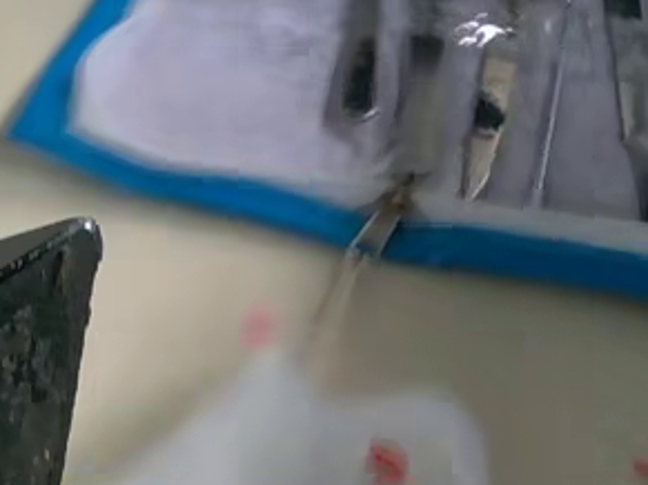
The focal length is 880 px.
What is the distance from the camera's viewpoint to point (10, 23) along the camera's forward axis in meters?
0.228

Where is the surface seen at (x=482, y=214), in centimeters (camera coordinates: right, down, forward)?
(3.6, -0.7, 20.5)

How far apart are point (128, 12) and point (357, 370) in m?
0.119

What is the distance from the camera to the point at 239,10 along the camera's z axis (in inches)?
9.46

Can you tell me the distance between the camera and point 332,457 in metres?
0.169

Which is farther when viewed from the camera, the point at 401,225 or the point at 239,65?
the point at 239,65

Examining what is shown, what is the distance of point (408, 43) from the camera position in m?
0.239

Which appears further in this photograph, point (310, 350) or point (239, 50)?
point (239, 50)

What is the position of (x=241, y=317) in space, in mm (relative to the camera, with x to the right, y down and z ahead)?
(-17, 15, 185)

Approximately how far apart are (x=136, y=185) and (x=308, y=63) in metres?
0.061

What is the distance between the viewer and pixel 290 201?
0.201m

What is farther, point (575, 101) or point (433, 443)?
point (575, 101)

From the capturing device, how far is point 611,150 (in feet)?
0.731

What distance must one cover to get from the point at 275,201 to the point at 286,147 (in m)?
0.017

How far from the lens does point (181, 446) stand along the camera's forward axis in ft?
0.545

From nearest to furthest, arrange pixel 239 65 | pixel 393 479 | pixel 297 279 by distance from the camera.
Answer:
pixel 393 479 < pixel 297 279 < pixel 239 65

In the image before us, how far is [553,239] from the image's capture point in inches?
7.94

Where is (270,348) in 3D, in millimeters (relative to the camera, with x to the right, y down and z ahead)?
(-11, 21, 181)

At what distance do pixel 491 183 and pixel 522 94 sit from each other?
0.034 meters

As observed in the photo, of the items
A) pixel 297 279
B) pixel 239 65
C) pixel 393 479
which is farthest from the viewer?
pixel 239 65

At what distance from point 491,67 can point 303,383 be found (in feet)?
0.351

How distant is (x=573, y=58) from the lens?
0.242 m
